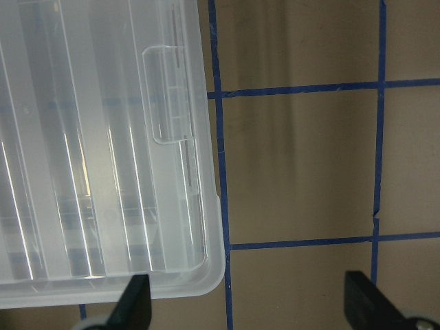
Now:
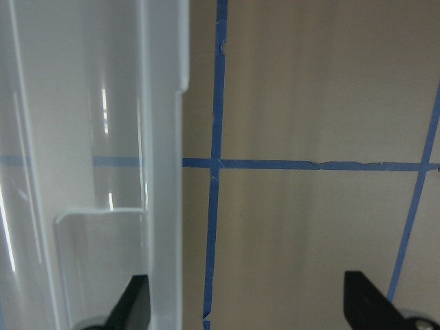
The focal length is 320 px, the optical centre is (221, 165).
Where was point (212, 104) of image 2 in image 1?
[378, 41]
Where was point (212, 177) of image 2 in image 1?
[379, 96]
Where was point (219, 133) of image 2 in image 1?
[384, 61]
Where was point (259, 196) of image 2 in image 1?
[415, 109]
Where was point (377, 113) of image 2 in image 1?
out of view
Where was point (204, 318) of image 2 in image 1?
[374, 215]
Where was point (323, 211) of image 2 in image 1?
out of view
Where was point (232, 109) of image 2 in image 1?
[392, 43]
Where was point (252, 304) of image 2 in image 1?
[412, 203]
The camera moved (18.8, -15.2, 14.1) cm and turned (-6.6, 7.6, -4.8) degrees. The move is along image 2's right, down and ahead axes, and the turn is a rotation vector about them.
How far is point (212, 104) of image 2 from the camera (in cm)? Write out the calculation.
Match in image 1: (378, 41)
Lens distortion: small
With the camera's turn undone = (378, 41) rotated by (6.6, -7.6, 4.8) degrees = (346, 17)
Disparity in x = 346 - 212 = 134 px
Pixels from centre = 346 - 221 = 125 px
Depth = (focal length × move right - pixels from centre × move ahead) / disparity = (320 × 18.8 - 125 × 14.1) / 134 = (6016 - 1762.5) / 134 = 4253.5 / 134 = 31.7 cm
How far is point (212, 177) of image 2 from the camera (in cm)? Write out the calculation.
Match in image 1: (379, 96)
Lens distortion: small
With the camera's turn undone = (379, 96) rotated by (6.6, -7.6, 4.8) degrees = (339, 73)
Disparity in x = 339 - 212 = 127 px
Pixels from centre = 339 - 221 = 118 px
Depth = (focal length × move right - pixels from centre × move ahead) / disparity = (320 × 18.8 - 118 × 14.1) / 127 = (6016 - 1663.8) / 127 = 4352.2 / 127 = 34.3 cm
